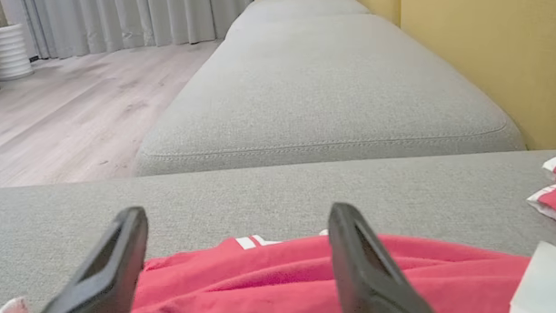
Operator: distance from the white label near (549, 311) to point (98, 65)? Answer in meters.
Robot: 3.499m
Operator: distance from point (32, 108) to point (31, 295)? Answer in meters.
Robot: 2.359m
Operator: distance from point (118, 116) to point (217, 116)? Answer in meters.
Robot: 1.472m
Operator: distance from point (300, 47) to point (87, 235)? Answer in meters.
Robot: 0.781m
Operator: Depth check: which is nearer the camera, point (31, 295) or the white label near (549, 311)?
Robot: The white label near (549, 311)
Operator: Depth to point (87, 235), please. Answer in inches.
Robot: 13.4in
